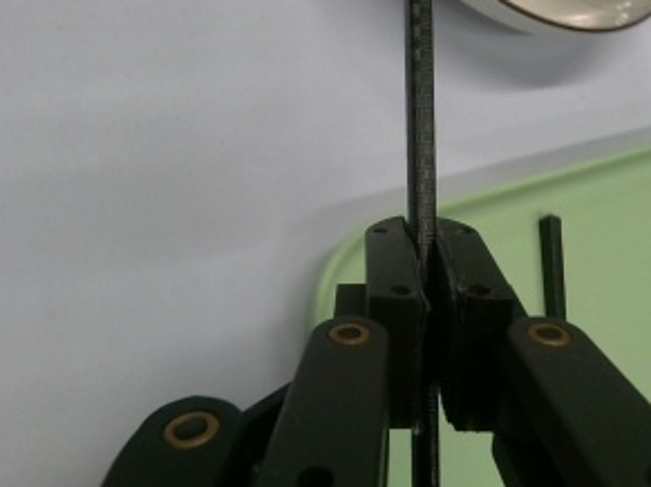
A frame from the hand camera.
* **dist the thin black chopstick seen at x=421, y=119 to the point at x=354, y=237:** 6.1cm
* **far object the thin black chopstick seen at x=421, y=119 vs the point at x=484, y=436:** The point at x=484, y=436
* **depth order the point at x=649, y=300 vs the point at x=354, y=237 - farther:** The point at x=649, y=300
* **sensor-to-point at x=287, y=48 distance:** 16.6cm
